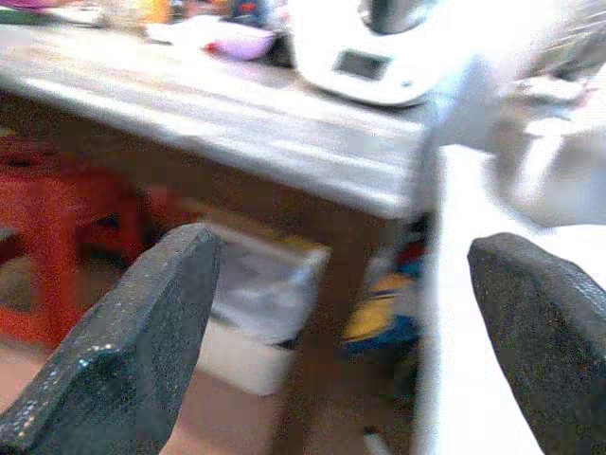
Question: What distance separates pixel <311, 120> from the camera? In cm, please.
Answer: 55 centimetres

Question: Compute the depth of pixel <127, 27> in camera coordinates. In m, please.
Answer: 0.94 metres

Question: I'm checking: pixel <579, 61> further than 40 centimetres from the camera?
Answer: yes

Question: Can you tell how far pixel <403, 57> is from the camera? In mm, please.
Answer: 710 millimetres

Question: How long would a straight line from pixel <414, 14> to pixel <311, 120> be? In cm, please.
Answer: 35 centimetres

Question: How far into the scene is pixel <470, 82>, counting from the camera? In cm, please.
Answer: 93 centimetres

